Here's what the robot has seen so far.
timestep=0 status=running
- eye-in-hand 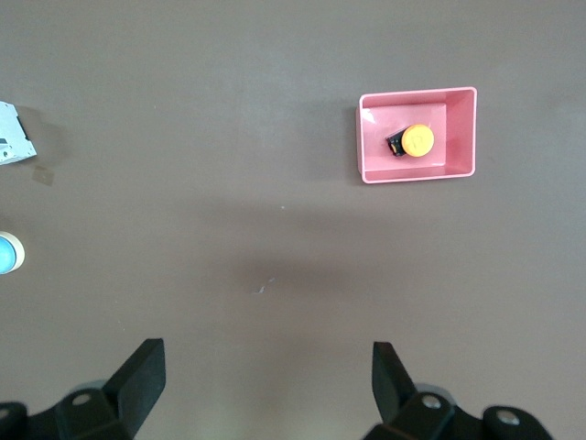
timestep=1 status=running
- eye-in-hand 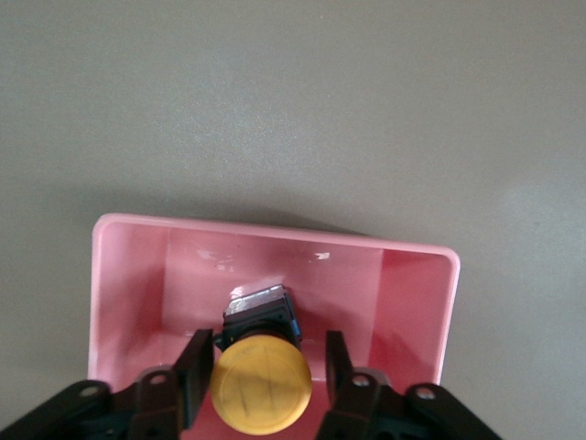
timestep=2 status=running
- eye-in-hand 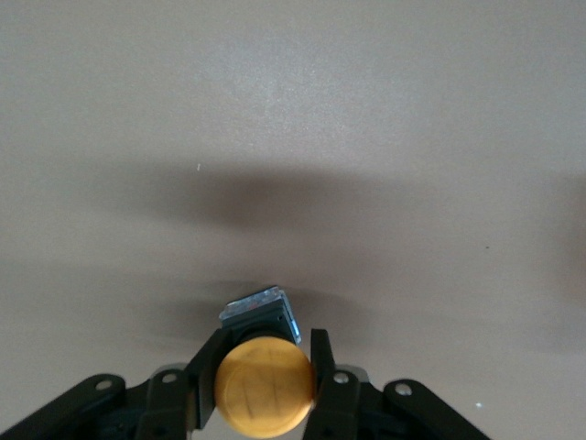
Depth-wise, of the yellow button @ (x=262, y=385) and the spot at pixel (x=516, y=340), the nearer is the yellow button @ (x=262, y=385).
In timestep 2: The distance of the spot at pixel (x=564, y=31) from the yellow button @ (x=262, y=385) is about 22.6 cm.
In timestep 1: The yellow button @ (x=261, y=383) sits 13.1 cm from the camera.
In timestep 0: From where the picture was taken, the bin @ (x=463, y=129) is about 46.4 cm away.
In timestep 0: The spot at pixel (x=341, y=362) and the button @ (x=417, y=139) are 36.9 cm apart.
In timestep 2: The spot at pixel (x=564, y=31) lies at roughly 18.3 cm from the camera.
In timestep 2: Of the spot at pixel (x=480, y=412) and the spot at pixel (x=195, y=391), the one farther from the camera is the spot at pixel (x=480, y=412).
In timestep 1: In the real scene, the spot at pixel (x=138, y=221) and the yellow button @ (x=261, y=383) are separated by 7.7 cm, point to point.
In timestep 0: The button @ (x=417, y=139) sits 42.9 cm from the camera.
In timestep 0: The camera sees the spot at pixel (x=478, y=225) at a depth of 53.4 cm.
